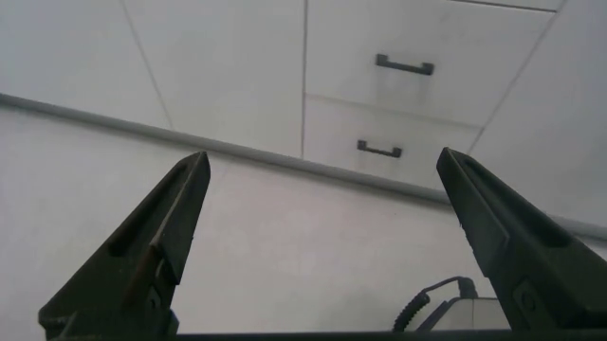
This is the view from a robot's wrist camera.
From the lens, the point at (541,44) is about 0.482 meters away.
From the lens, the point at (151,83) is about 0.767 meters away.
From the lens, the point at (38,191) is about 0.852 meters away.
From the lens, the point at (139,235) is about 0.089 meters away.
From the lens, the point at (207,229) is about 0.787 meters away.
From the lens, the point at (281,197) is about 0.854 meters away.
